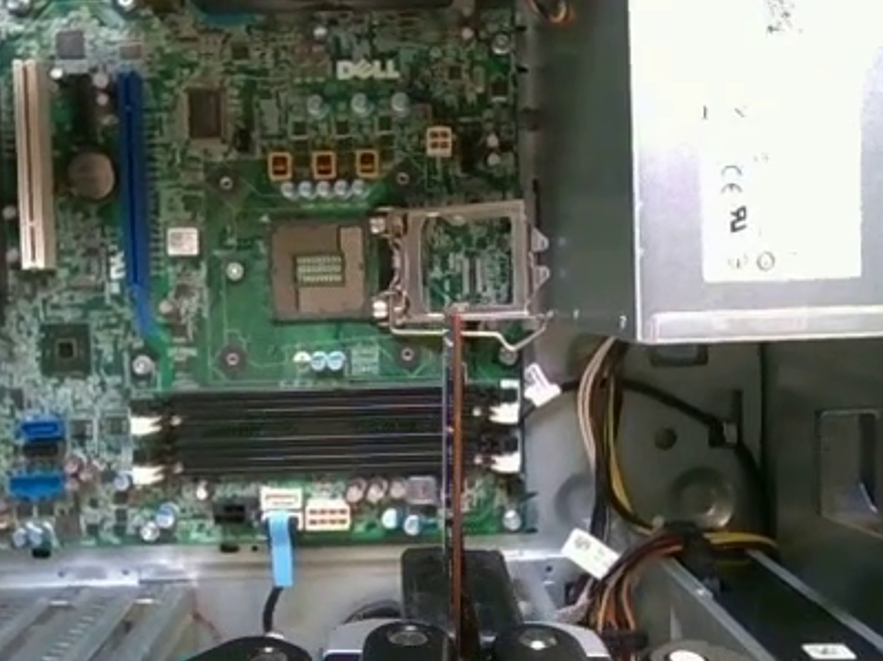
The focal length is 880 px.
Looking at the square CPU socket seen at [317, 257], how wide is it? (in metres)
=> about 0.041 m
Estimate the distance between the camera and the square CPU socket seen at [317, 257]. (in metres)
=> about 0.375 m
What distance is there between the square CPU socket seen at [317, 257] and the motherboard seen at [229, 224]? (in metres)
=> about 0.041 m
